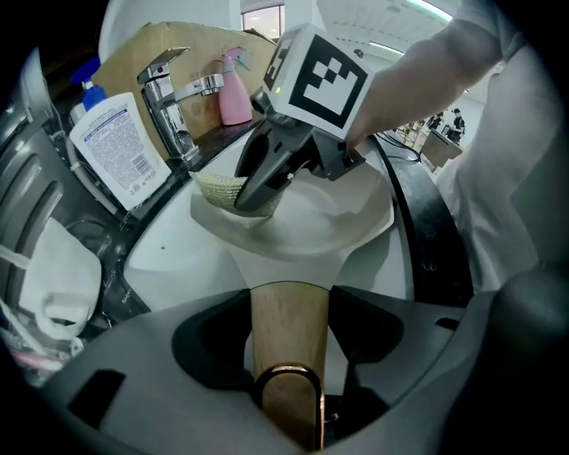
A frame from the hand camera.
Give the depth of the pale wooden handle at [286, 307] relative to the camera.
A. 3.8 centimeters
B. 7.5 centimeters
B.

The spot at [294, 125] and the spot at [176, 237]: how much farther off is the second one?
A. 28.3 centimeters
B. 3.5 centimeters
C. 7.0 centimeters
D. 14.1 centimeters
C.

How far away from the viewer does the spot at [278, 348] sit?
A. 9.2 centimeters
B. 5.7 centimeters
B.

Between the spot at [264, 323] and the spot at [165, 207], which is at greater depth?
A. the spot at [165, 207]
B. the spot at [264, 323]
A.

